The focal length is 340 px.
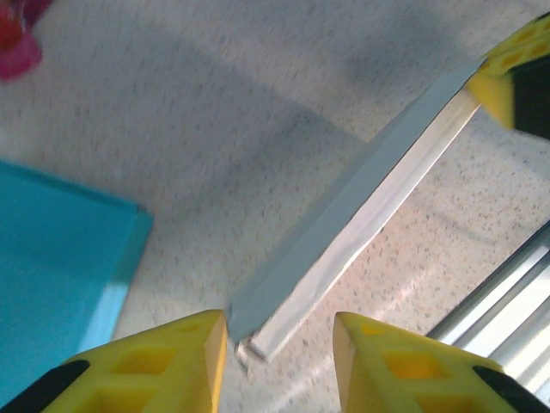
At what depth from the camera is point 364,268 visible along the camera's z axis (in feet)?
1.00

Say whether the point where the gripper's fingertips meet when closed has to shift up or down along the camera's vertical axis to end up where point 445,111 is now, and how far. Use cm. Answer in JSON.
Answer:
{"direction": "up", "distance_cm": 8.6}

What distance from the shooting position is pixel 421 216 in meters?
0.32

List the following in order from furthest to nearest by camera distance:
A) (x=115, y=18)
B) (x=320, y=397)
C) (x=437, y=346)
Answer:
1. (x=115, y=18)
2. (x=320, y=397)
3. (x=437, y=346)

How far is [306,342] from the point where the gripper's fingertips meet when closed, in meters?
0.21

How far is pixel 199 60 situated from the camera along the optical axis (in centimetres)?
32.7

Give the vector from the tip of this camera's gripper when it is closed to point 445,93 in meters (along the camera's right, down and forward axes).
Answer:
(0.093, -0.096, 0.090)

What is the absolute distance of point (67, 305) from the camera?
0.24m

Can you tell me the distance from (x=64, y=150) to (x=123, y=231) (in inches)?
4.14

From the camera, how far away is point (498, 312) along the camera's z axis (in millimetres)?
307

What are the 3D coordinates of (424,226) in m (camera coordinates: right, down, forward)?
(0.143, 0.020, 0.318)

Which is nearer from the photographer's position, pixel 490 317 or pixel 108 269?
pixel 108 269

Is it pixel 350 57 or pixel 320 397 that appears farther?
pixel 350 57

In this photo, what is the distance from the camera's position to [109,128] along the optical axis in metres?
0.30

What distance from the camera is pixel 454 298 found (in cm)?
30.8

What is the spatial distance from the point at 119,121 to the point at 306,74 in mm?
185

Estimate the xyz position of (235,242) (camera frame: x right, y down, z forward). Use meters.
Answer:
(-0.035, 0.032, 0.298)

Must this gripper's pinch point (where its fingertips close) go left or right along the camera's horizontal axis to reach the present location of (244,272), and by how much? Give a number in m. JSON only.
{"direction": "left", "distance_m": 0.028}

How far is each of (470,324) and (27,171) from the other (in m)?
0.40

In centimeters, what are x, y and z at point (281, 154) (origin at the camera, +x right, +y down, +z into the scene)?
(0.6, -4.9, 31.8)

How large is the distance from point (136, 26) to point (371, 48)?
0.24 metres

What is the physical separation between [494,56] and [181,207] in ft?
0.82

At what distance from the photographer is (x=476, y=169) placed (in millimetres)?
335

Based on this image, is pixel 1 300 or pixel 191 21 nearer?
pixel 1 300

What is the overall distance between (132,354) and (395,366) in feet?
0.18

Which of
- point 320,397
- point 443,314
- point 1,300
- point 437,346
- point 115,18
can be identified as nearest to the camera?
point 437,346

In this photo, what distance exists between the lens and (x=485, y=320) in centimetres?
30.4
